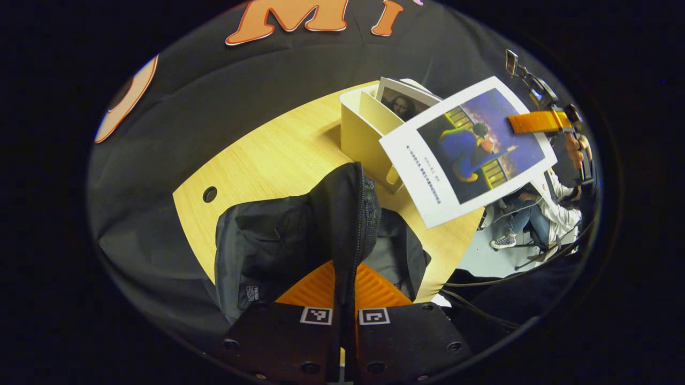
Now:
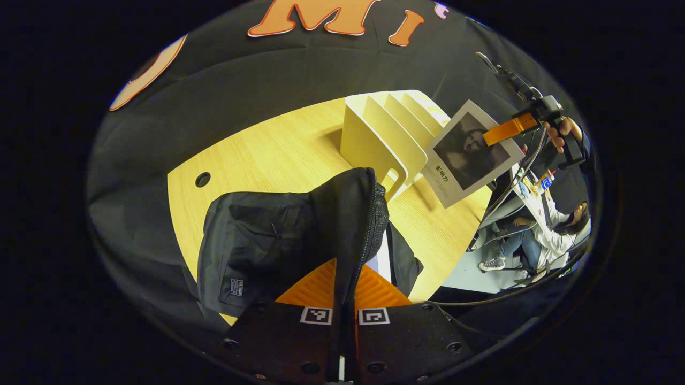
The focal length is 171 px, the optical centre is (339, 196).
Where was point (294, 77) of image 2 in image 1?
[282, 80]
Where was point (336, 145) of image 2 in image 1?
[336, 142]
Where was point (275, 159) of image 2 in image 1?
[278, 164]
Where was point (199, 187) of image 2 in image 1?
[207, 203]
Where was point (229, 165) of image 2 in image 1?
[233, 176]
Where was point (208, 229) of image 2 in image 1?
[220, 241]
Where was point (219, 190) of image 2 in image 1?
[227, 202]
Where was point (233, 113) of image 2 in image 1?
[227, 123]
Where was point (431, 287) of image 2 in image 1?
[446, 272]
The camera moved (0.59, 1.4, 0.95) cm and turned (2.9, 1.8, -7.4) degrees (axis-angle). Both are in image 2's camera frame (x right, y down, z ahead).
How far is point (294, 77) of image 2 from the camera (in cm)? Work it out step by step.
Same point in image 1: (282, 80)
Lens distortion: too large to triangulate
Estimated depth ~ 42.2 cm
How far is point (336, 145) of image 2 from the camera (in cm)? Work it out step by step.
Same point in image 1: (336, 142)
Lens distortion: too large to triangulate
Estimated depth ~ 51.0 cm
